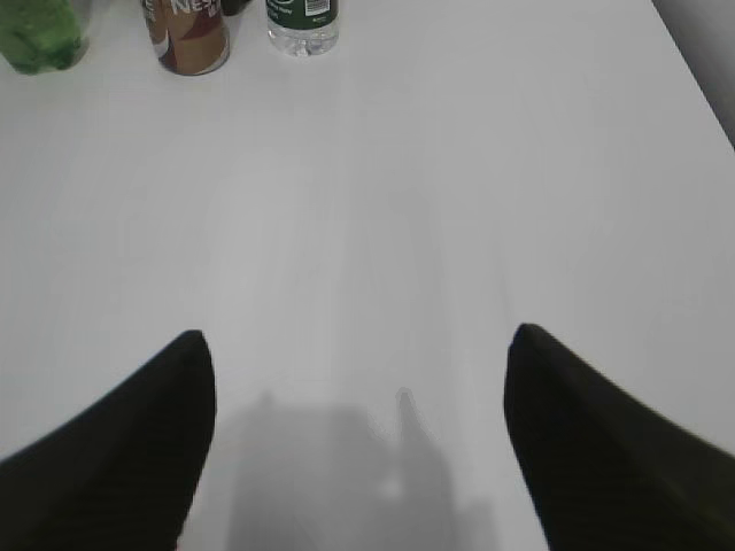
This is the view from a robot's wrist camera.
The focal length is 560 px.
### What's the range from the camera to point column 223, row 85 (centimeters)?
~40.8 cm

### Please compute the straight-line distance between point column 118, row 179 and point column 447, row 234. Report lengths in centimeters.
~20.4 cm

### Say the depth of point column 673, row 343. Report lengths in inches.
~11.5 in

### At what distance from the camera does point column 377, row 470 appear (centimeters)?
~24.9 cm

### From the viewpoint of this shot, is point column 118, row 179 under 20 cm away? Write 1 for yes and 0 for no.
0

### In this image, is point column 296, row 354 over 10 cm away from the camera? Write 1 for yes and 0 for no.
1

